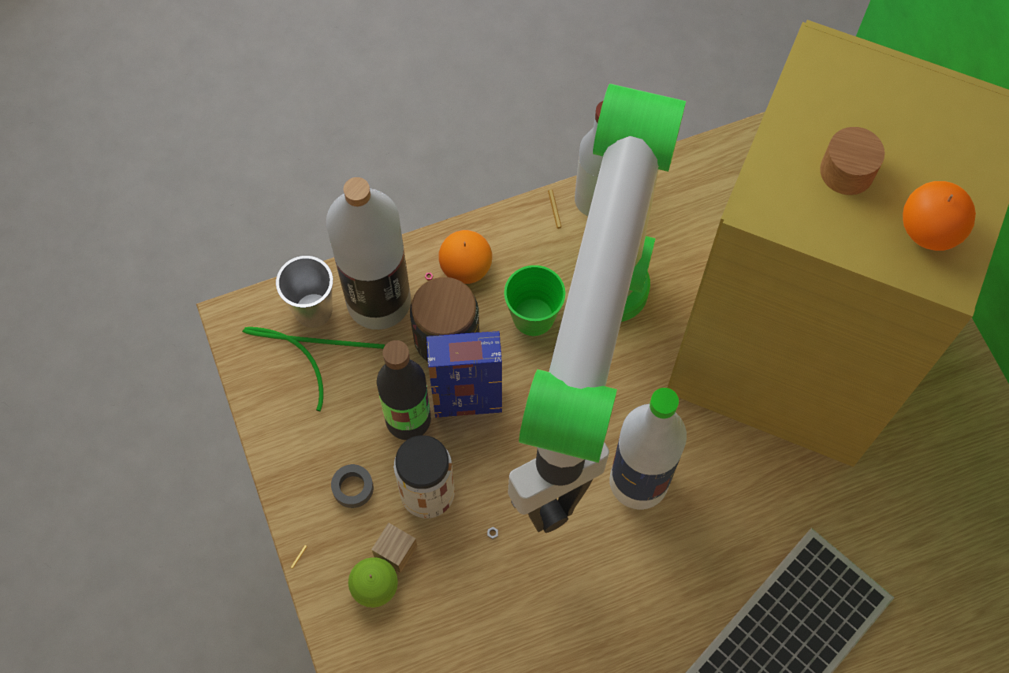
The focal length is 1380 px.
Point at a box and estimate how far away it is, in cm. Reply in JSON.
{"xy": [465, 373], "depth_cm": 166.5}
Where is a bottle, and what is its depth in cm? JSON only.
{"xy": [648, 451], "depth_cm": 156.9}
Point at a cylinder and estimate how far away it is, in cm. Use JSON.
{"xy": [552, 515], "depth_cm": 158.8}
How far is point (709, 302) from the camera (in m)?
1.532
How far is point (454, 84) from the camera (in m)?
2.909
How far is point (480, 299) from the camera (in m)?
1.868
